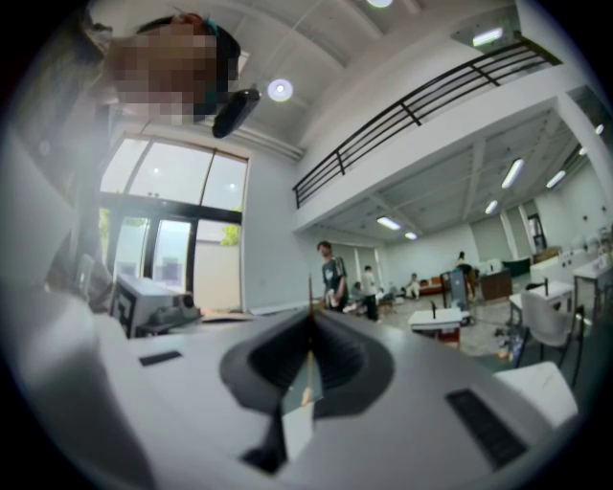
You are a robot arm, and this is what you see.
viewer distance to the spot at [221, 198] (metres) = 2.96
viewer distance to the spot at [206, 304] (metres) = 2.23
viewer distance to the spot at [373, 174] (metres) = 1.96
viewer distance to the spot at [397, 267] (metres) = 6.12
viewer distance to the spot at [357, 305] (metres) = 4.32
